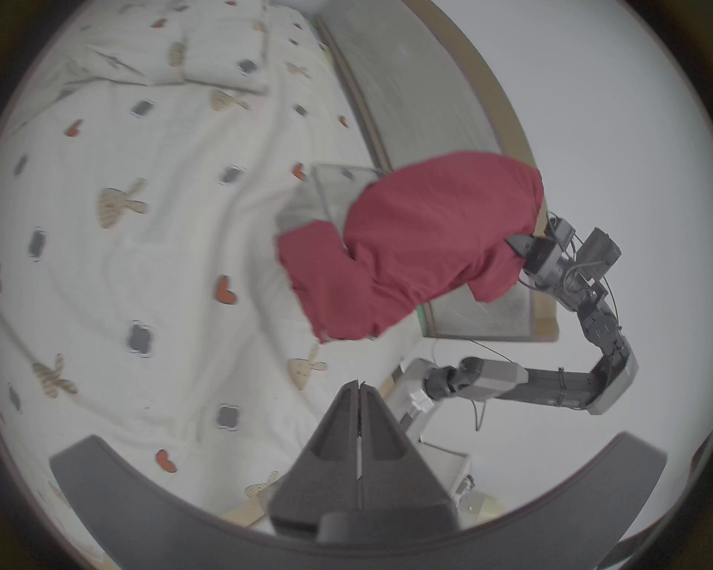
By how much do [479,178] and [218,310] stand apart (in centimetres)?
36.5

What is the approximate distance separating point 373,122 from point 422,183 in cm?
51.5

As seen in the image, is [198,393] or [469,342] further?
[469,342]

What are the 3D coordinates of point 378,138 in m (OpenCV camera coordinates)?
(0.070, -0.460, 0.506)

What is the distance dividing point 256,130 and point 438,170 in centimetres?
34.1

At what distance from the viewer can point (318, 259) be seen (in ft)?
0.578

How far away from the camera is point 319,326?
0.193m

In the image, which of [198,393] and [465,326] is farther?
[465,326]

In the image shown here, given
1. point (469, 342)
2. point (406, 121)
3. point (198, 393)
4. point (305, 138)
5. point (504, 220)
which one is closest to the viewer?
point (504, 220)

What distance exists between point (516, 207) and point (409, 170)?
0.415 feet

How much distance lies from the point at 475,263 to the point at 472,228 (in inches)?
1.55

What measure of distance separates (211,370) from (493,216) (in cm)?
40.1

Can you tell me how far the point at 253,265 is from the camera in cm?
28.0

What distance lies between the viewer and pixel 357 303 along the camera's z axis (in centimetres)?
17.7

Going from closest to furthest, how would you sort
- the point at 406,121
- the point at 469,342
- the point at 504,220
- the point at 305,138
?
the point at 504,220 < the point at 305,138 < the point at 406,121 < the point at 469,342

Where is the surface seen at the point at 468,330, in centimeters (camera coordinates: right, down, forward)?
(35.1, 13.9, 54.6)

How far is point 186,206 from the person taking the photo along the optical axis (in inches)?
8.22

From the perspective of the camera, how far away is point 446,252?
0.180 meters

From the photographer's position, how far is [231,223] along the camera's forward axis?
0.257 metres

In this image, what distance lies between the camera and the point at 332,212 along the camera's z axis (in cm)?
20.9

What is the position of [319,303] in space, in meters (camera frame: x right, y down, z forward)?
(-0.034, 0.017, 0.181)

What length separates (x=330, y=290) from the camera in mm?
178

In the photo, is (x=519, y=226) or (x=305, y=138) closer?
(x=519, y=226)
